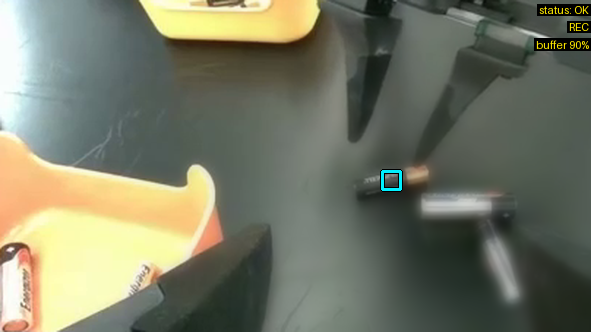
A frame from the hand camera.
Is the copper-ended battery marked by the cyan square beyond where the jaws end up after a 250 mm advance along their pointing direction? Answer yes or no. no
